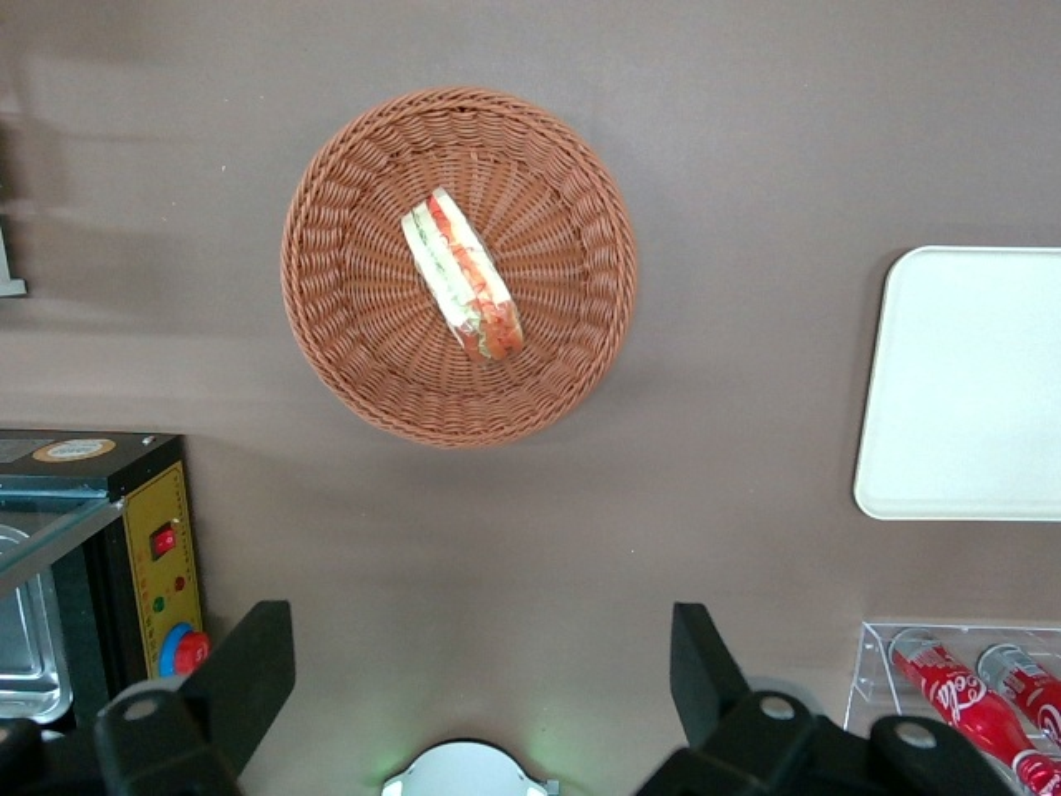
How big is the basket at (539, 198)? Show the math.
Actual size ~ 28.8 cm
Edge pixels: (459, 88), (459, 446)
Size in pixels = 446 - 88 = 358 px
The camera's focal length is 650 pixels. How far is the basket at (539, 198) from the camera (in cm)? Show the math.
Depth = focal length * actual size / size in pixels = 650 * 28.8 / 358 = 52.3 cm
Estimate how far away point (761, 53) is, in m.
0.534
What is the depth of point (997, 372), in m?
0.603
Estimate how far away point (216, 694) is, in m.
0.113
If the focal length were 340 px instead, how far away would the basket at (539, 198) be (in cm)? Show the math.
Depth = focal length * actual size / size in pixels = 340 * 28.8 / 358 = 27.4 cm
